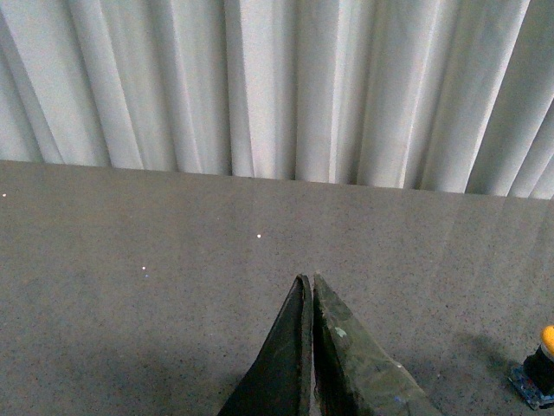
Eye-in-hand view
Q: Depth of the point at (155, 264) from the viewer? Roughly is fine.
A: Roughly 48 cm
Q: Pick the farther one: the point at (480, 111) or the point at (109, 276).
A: The point at (480, 111)
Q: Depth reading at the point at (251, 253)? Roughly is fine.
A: Roughly 50 cm
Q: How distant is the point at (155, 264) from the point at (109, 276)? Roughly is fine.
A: Roughly 6 cm
